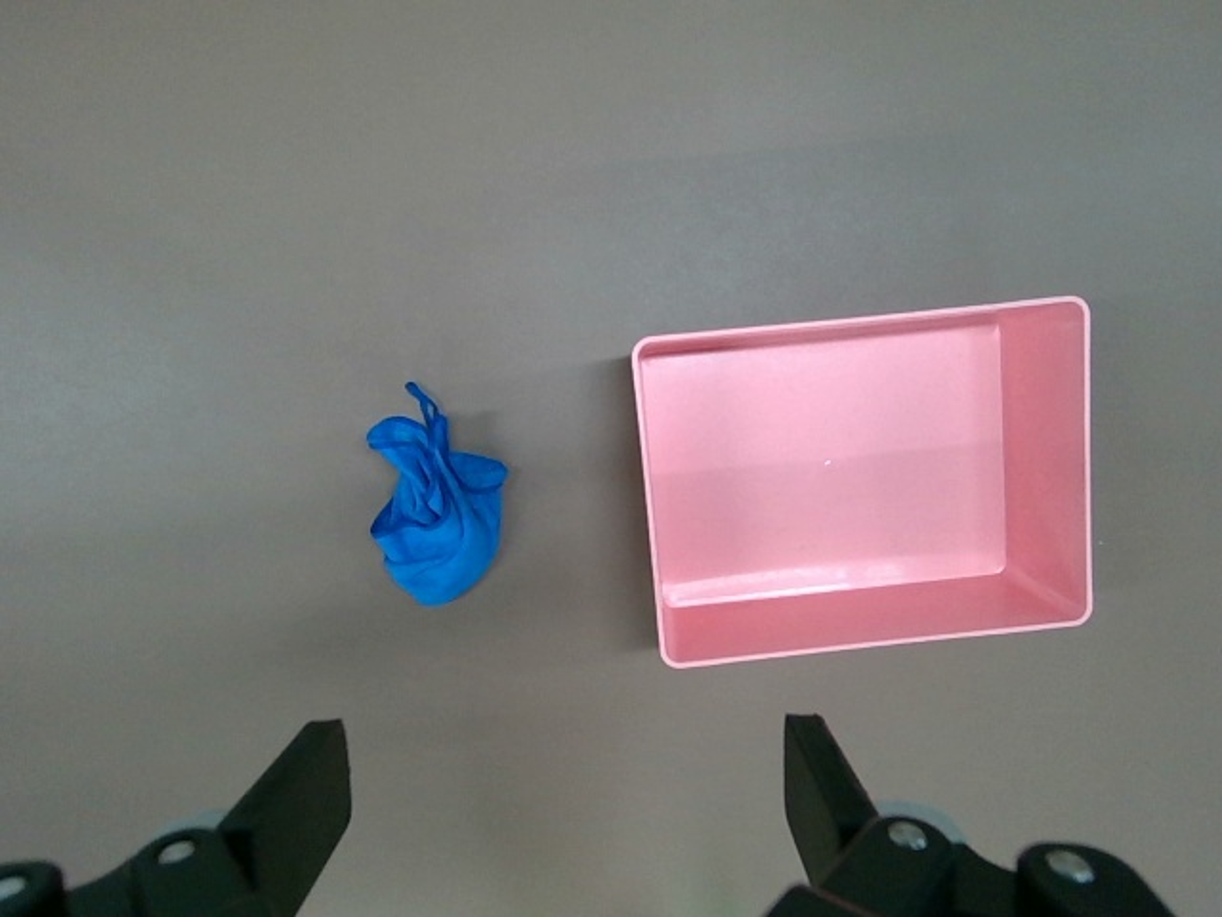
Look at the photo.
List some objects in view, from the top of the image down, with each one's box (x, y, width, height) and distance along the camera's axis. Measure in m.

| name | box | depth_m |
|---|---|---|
| pink plastic bin | [634, 298, 458, 369] | 0.625 |
| blue cloth bag | [367, 382, 141, 224] | 0.583 |

